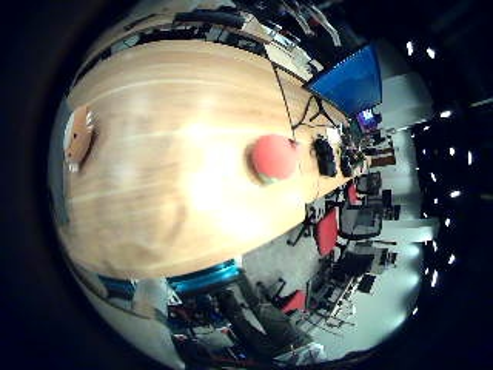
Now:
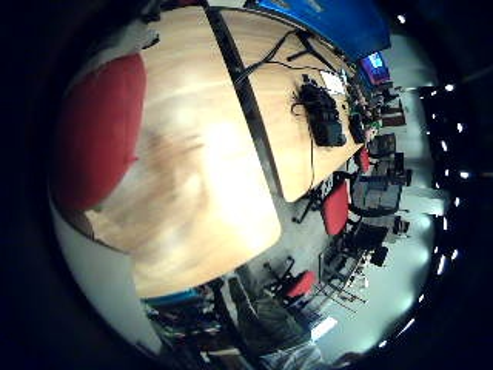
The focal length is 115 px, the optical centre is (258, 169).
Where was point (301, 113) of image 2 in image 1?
[314, 154]
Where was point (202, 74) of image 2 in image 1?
[283, 129]
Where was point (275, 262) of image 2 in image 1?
[267, 283]
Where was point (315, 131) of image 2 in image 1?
[320, 167]
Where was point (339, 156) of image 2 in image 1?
[332, 183]
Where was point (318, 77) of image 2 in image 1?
[323, 132]
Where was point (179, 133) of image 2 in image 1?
[276, 154]
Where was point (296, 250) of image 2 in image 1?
[287, 273]
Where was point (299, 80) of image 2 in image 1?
[314, 135]
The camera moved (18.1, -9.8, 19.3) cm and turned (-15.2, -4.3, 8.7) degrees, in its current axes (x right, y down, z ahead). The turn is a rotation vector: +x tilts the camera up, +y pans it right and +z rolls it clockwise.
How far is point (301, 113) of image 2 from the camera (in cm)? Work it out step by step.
Same point in image 1: (314, 154)
Lens distortion: too large to triangulate
Estimated depth: about 30.7 cm
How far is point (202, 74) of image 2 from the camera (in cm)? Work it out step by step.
Same point in image 1: (283, 129)
Lens distortion: too large to triangulate
Estimated depth: about 14.5 cm
